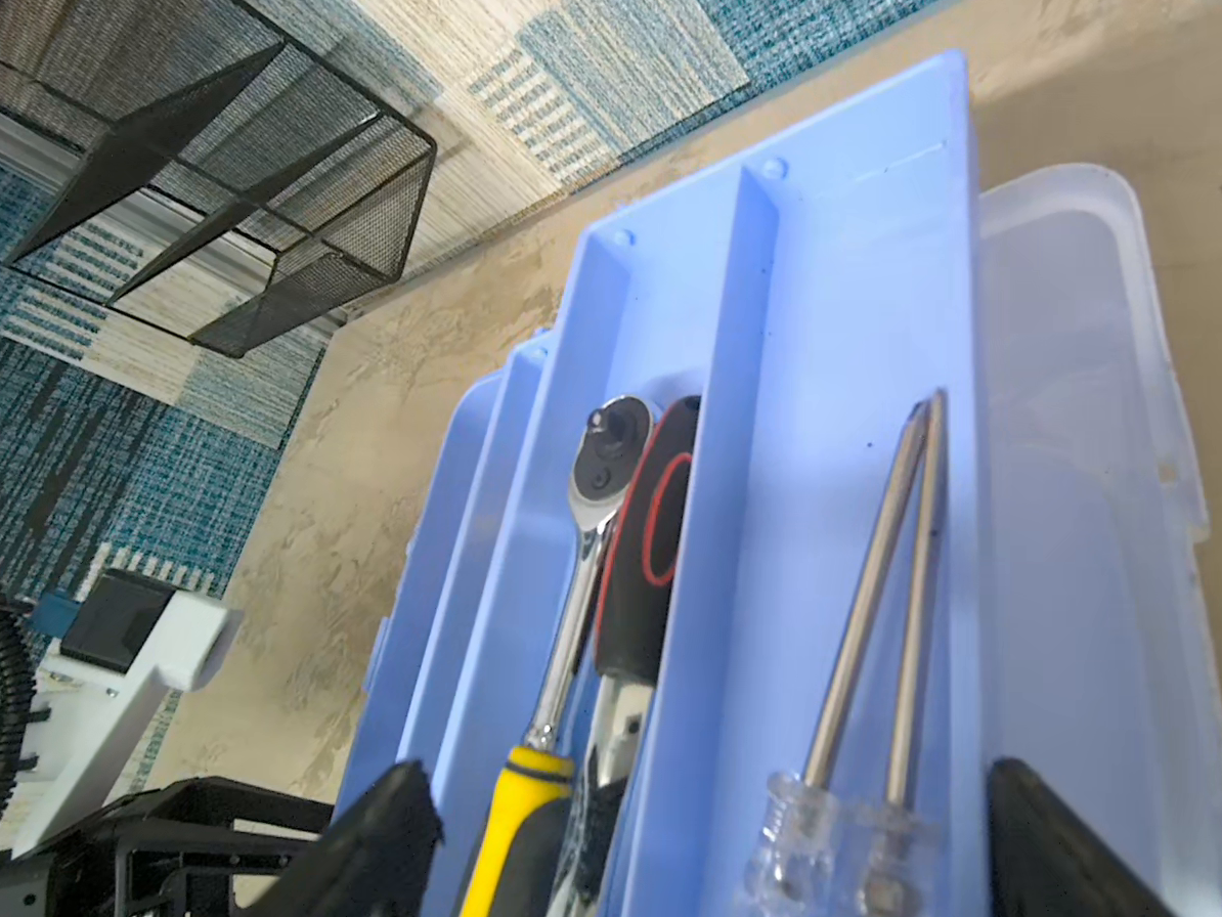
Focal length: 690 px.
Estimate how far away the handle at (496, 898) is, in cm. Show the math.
Actual size ≈ 1.8 cm
Endpoints: (465, 889), (545, 913)
Size in the image = √((545 − 465)² + (913 − 889)²) = 84 px
Distance from the camera = focal length × actual size / size in the image = 690 × 1.8 / 84 = 14.8 cm
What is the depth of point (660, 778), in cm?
14.7
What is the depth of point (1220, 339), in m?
0.221
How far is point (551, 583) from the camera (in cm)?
20.5
